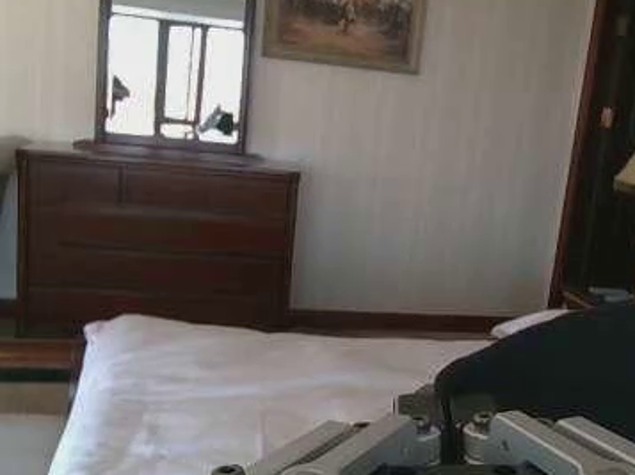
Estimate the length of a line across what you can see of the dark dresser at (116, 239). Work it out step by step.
True span ≈ 112.1 cm
Edge pixels: (20, 239), (292, 239)
Apparent span = 292 - 20 = 272 px
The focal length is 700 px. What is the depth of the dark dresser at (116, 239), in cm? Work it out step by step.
Distance from the camera = focal length × true span / apparent span = 700 × 112.1 / 272 = 288.5 cm
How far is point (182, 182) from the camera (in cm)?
299.6
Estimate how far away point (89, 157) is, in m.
2.88
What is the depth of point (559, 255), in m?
3.92
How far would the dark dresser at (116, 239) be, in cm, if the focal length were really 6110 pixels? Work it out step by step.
Distance from the camera = focal length × true span / apparent span = 6110 × 112.1 / 272 = 2518.1 cm
